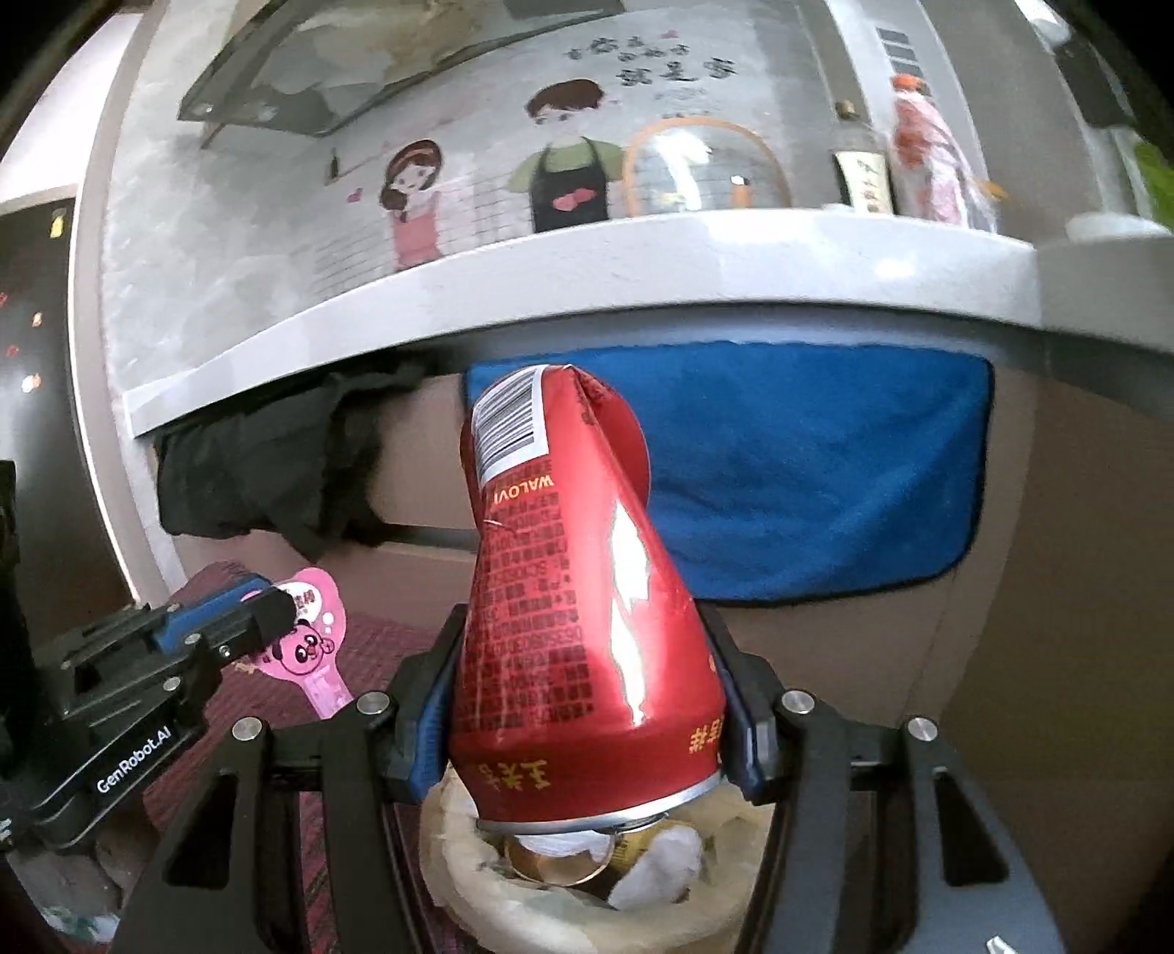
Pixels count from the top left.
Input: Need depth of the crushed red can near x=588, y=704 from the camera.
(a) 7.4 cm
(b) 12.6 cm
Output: (a)
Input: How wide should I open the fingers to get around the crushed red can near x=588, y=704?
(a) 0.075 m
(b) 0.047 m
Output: (b)
